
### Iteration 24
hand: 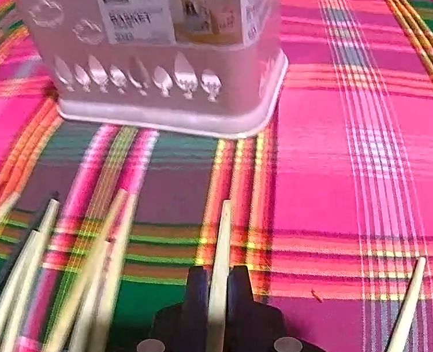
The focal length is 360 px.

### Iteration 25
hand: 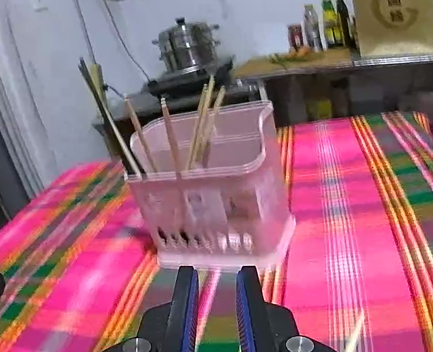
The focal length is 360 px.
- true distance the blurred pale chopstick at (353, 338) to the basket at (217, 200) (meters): 0.166
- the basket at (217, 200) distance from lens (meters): 0.319
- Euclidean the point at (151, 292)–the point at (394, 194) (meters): 0.297
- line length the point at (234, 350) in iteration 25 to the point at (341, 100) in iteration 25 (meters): 1.377
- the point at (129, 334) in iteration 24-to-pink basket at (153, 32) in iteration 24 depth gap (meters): 0.028
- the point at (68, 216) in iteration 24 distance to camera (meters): 0.171
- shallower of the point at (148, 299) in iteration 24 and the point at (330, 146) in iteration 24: point at (148, 299) in iteration 24
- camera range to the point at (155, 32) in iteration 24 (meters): 0.157
